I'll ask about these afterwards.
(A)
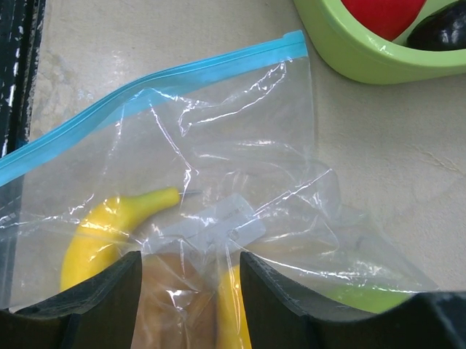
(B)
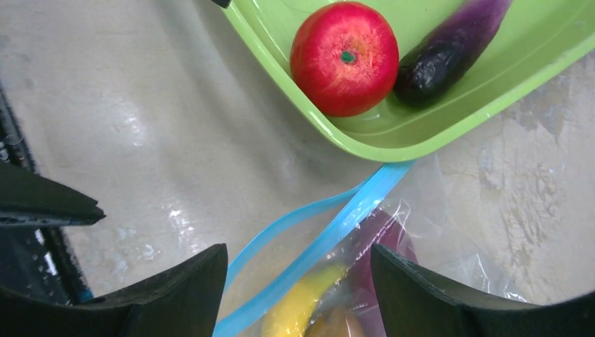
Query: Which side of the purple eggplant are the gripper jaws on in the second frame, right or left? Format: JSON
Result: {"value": "left"}
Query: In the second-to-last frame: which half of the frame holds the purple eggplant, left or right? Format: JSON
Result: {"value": "right"}
